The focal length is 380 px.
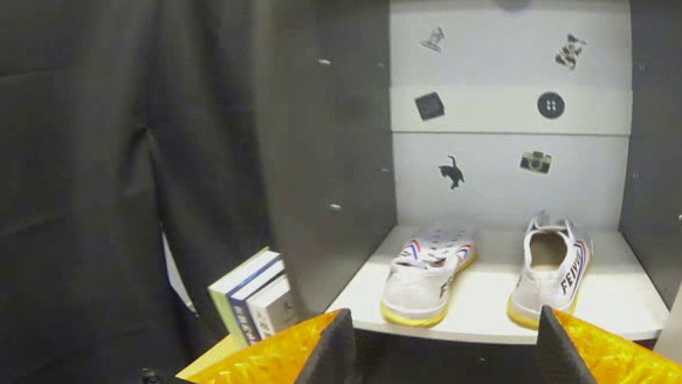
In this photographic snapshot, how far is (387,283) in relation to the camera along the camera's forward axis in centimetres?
33.4

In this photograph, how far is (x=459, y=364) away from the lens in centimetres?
48.3

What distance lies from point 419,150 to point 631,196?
1.030 feet

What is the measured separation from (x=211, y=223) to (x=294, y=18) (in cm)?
66.6

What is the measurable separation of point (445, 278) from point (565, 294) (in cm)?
11.4

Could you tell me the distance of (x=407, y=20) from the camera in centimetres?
49.5

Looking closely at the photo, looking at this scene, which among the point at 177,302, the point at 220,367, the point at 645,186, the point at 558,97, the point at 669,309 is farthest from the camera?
the point at 177,302

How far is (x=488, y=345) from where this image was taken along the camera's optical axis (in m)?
0.51

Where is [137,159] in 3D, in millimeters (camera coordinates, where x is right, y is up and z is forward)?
(-495, 73, 819)

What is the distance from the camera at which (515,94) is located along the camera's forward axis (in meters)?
0.47

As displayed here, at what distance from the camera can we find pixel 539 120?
1.516 feet

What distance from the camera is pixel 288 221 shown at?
0.32 m

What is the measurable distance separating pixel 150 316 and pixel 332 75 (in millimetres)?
819

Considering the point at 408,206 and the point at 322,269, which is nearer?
the point at 322,269

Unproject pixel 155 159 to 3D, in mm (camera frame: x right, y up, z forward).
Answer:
(-451, 75, 835)

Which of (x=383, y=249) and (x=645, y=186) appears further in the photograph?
(x=383, y=249)

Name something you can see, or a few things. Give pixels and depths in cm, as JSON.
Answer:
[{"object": "grey shoe cabinet", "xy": [324, 116], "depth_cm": 36.4}]

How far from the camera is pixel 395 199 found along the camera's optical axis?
0.59m
